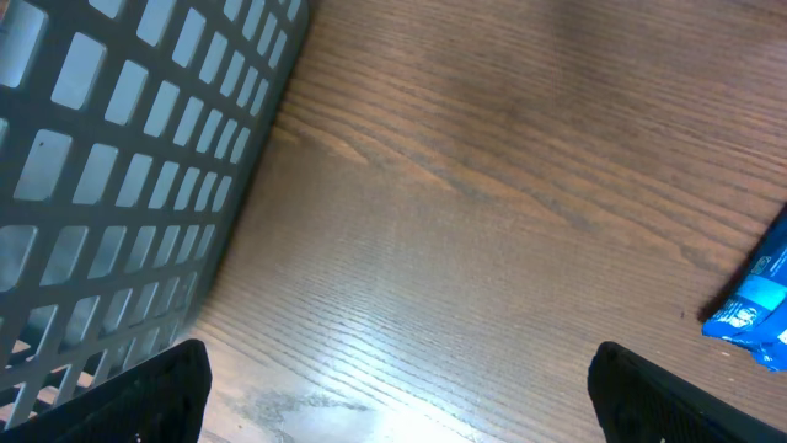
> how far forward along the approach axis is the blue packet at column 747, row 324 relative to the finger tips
About 5.5 in
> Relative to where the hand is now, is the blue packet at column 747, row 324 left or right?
Right
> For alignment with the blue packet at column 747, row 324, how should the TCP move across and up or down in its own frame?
Right 9.4 in, down 4.2 in
